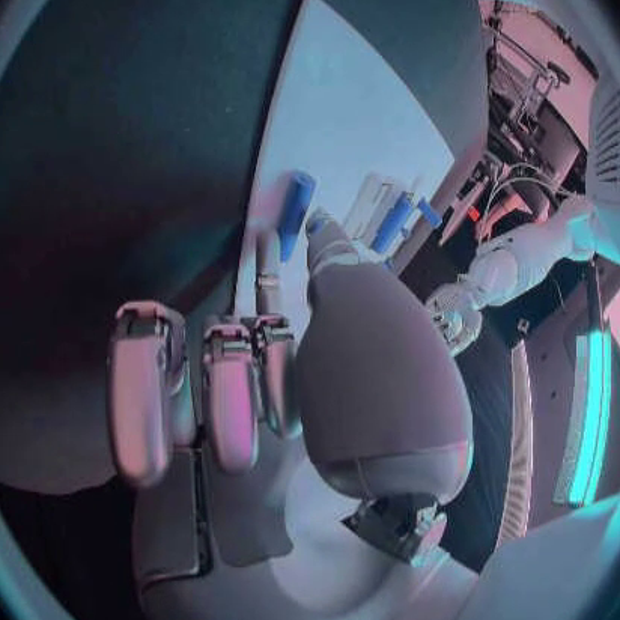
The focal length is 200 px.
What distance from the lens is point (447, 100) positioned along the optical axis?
0.466 ft

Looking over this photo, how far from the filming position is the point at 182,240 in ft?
0.295

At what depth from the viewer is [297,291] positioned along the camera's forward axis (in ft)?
0.705

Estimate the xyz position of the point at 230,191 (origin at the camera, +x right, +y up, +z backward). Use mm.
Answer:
(-40, 48, -92)

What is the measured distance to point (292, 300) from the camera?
0.222m

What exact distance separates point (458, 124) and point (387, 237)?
0.193 metres

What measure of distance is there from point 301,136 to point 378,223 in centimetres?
12.9

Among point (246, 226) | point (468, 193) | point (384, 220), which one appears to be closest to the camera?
point (246, 226)

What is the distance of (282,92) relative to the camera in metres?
0.069

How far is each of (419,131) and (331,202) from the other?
116mm

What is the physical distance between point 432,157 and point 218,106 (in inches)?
10.58

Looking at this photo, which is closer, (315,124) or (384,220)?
(315,124)

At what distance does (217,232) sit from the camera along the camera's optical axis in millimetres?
103

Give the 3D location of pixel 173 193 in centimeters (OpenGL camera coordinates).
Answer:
(-6.0, 4.0, -7.1)

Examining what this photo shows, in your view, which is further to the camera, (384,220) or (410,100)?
(384,220)

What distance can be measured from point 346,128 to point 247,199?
0.071m

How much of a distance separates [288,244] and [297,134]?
0.055 meters

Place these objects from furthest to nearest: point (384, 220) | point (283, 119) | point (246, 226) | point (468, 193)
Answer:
point (468, 193) → point (384, 220) → point (246, 226) → point (283, 119)

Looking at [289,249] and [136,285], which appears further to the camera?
[289,249]

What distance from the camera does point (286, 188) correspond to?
11.1 centimetres

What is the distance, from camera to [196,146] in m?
0.065

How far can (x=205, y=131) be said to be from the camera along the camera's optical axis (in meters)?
0.063

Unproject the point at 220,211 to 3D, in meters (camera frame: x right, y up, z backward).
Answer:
(-0.047, 0.041, -0.096)
